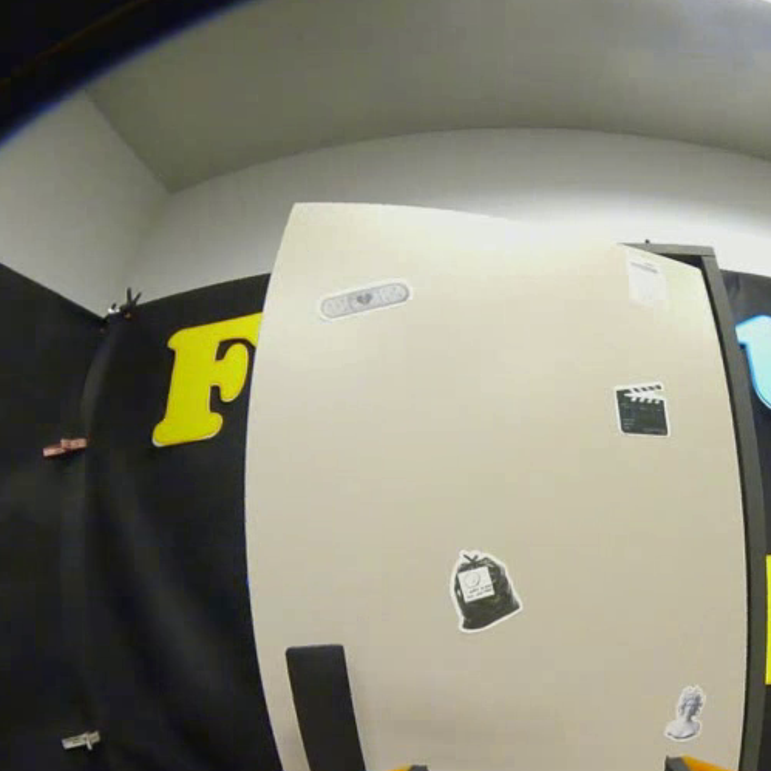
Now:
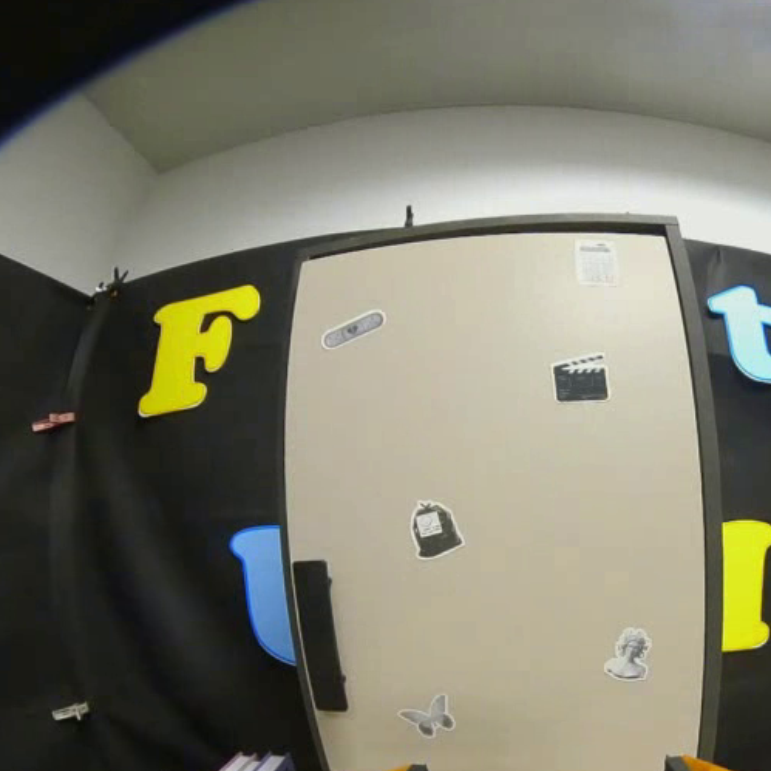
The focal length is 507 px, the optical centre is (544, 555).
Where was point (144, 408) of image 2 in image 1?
[158, 437]
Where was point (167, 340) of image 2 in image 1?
[182, 367]
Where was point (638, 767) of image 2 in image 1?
out of view
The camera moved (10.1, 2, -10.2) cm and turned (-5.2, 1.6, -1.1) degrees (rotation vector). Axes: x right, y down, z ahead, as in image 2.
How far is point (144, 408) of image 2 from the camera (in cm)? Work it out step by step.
Match in image 1: (158, 437)
Lens distortion: too large to triangulate
Depth by eye: about 87.5 cm
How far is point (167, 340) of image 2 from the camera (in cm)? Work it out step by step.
Match in image 1: (182, 367)
Lens distortion: too large to triangulate
Depth by eye: about 87.0 cm
